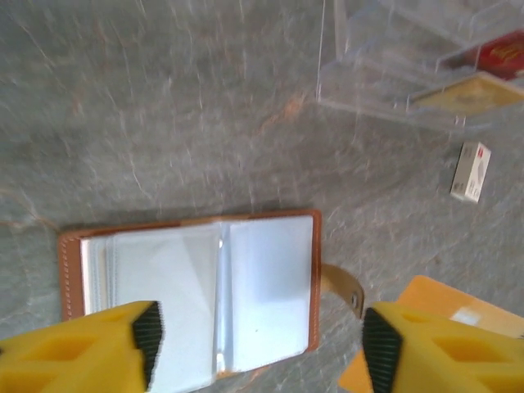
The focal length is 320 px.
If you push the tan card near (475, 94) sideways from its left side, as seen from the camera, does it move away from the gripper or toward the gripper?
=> Away from the gripper.
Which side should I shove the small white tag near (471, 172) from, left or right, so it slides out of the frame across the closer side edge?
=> Left.
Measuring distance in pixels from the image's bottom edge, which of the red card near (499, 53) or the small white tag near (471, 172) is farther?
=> The red card.
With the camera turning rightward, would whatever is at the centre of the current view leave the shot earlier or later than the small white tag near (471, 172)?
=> Earlier.
